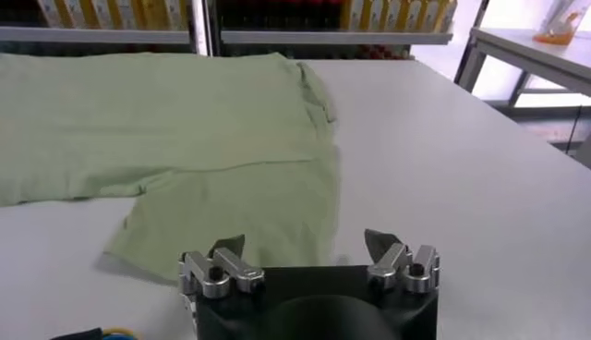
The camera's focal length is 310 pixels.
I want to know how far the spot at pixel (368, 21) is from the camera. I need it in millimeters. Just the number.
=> 1106
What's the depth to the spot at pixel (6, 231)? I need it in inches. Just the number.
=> 9.4
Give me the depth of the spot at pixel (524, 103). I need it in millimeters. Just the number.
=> 2230
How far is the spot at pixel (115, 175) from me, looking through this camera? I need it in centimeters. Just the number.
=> 29.9
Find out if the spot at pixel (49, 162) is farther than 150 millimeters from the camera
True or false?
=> True.
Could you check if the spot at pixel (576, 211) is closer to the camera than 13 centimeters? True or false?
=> False.
